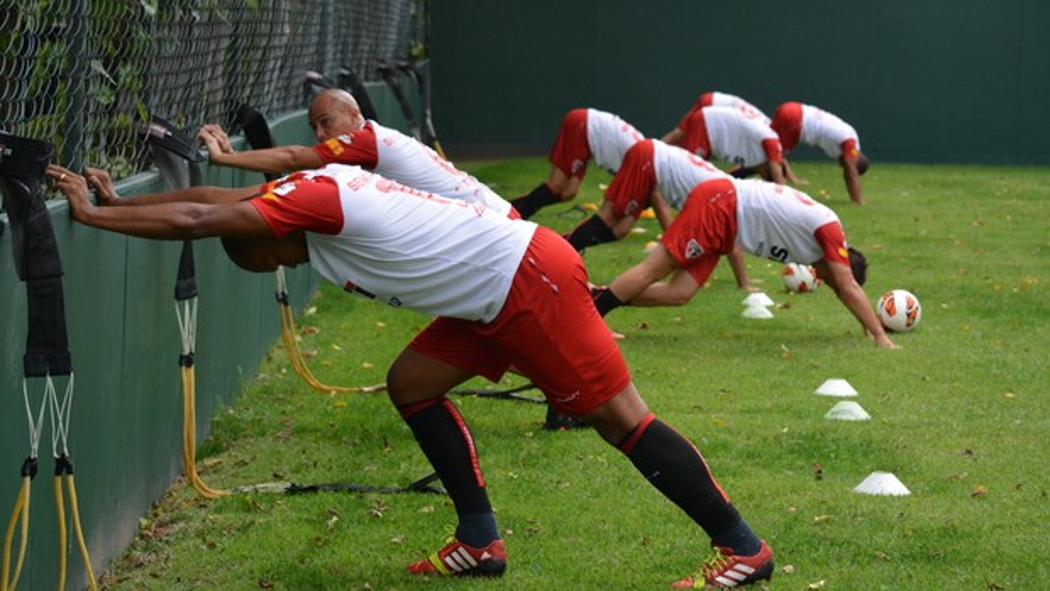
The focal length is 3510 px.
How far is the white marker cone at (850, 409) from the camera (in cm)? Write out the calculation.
Edge pixels: (825, 414), (870, 416)
Real size: about 24.1 cm
Apparent size = sqrt((870 - 825)^2 + (416 - 414)^2) = 45 px
Distance from the camera = focal length * real size / apparent size = 3510 * 24.1 / 45 = 1879.8 cm
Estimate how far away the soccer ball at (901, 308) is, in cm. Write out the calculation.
Edge pixels: (876, 311), (921, 311)
Real size: about 32.2 cm
Apparent size = 921 - 876 = 45 px
Distance from the camera = focal length * real size / apparent size = 3510 * 32.2 / 45 = 2511.6 cm
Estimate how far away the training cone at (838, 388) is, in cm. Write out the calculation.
Edge pixels: (814, 391), (858, 394)
Real size: about 24.7 cm
Apparent size = sqrt((858 - 814)^2 + (394 - 391)^2) = 44 px
Distance from the camera = focal length * real size / apparent size = 3510 * 24.7 / 44 = 1970.4 cm
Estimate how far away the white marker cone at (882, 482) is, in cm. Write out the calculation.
Edge pixels: (853, 489), (911, 492)
Real size: about 24.9 cm
Apparent size = sqrt((911 - 853)^2 + (492 - 489)^2) = 58 px
Distance from the camera = focal length * real size / apparent size = 3510 * 24.9 / 58 = 1506.9 cm
